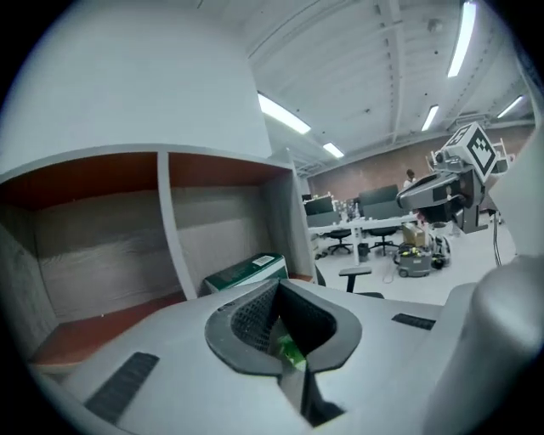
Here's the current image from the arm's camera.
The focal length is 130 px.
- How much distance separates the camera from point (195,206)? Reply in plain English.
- I'd say 0.26 m.
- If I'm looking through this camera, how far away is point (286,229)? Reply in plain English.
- Close to 0.34 m.
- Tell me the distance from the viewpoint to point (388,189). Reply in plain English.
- It's about 1.56 m away.
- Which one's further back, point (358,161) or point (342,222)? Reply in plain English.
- The more distant is point (358,161).
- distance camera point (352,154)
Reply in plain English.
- Its depth is about 4.05 m.
